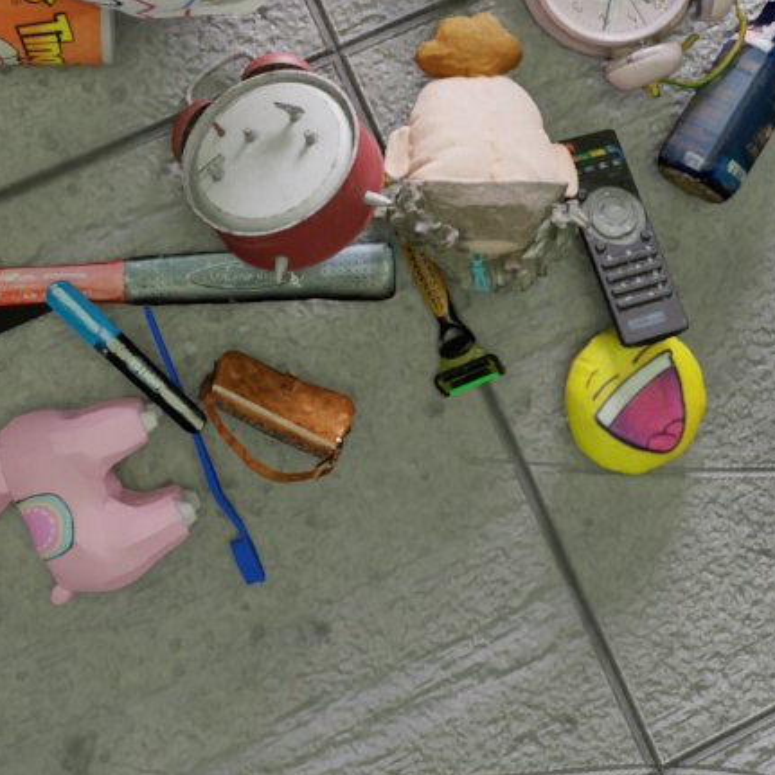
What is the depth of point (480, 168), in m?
0.972
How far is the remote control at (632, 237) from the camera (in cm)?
103.6
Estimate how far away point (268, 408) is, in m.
0.903
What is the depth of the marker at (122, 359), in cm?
96.4
